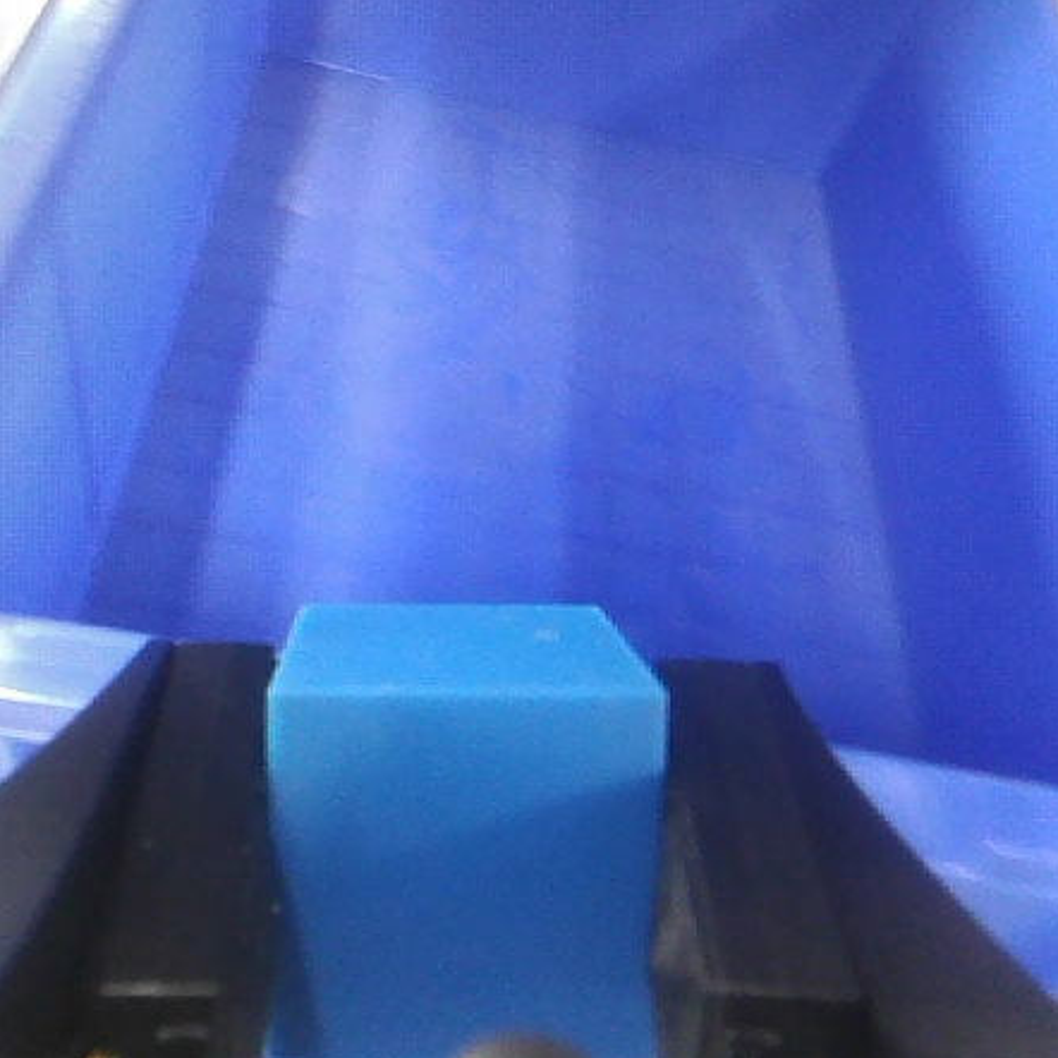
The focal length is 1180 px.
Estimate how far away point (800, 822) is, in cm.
9.1
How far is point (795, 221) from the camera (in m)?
0.619
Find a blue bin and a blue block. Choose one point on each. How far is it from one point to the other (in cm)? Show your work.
Blue bin: pixel (757, 307), depth ≈ 57.1 cm
Blue block: pixel (470, 750), depth ≈ 10.0 cm
Offset in the image plane ≈ 18.7 cm
Depth offset = 57.1 - 10.0 = 47.1 cm
Distance = √(offset in the image plane² + depth offset²) = √(18.7² + 47.1²) = 50.7 cm
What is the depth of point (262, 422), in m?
0.471
